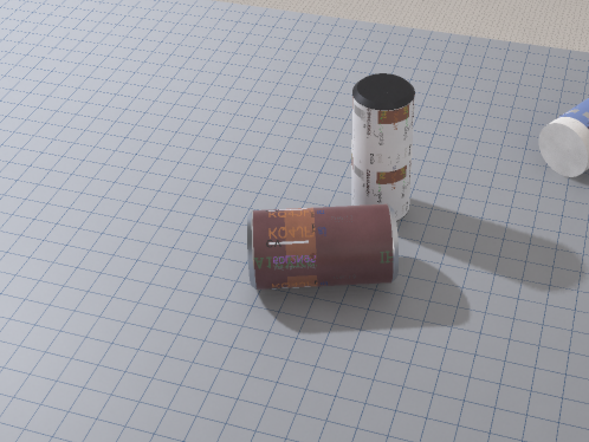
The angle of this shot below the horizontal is 41°.
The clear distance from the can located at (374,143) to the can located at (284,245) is 1 inch.
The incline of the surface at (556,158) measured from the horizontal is 90°.
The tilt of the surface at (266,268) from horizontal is 76°.
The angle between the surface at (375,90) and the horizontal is 0°.
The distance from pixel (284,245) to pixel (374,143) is 5 inches.
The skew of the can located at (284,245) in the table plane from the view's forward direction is 90°.
